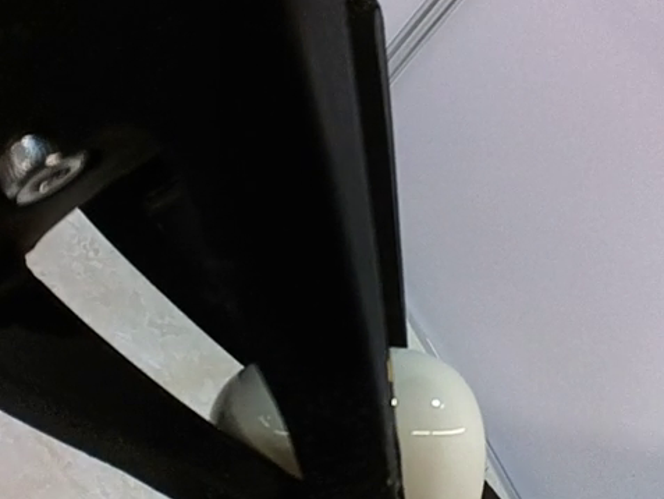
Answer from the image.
(1) I wonder if the spot at x=450, y=305 is further away from the camera than the spot at x=557, y=39. (Y/N)
Solution: Y
(2) I wonder if the spot at x=476, y=349 is further away from the camera than the spot at x=556, y=22. (Y/N)
Solution: Y
(3) I wonder if the spot at x=425, y=226 is further away from the camera than the spot at x=543, y=39. (Y/N)
Solution: Y
(4) Give me the range from the camera to the spot at x=503, y=460.
Solution: 61 cm
